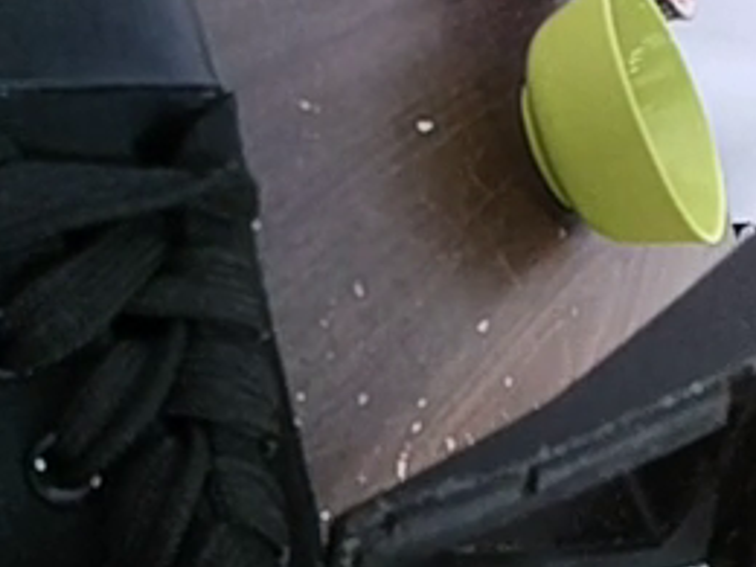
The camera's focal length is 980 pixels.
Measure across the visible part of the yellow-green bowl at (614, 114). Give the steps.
True span ~ 9.5 cm
Opposite edges: (564, 4), (666, 242)
Span in pixels = sqrt((666 - 564)**2 + (242 - 4)**2) = 259 px
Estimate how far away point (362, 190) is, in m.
0.264
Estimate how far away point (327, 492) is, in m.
0.219
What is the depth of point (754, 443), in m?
0.131
